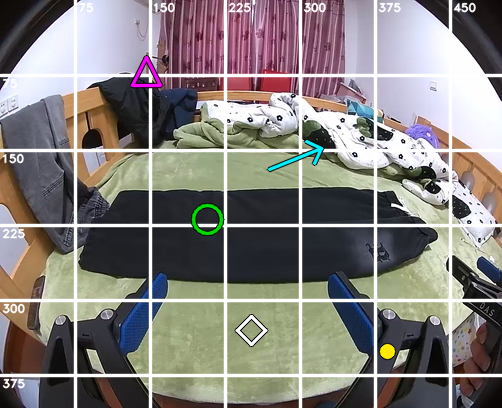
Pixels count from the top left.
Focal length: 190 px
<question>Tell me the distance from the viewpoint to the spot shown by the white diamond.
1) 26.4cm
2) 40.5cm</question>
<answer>1)</answer>
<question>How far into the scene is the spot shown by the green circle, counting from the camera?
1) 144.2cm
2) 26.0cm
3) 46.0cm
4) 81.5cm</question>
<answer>3)</answer>
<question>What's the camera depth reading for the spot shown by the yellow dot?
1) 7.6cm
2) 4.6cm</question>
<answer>2)</answer>
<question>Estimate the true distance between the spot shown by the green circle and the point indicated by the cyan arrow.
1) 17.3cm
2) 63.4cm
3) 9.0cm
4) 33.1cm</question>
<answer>2)</answer>
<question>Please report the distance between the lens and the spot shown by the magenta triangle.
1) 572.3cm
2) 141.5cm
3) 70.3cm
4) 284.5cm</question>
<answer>2)</answer>
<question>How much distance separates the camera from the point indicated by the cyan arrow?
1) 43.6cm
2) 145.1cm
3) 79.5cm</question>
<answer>3)</answer>
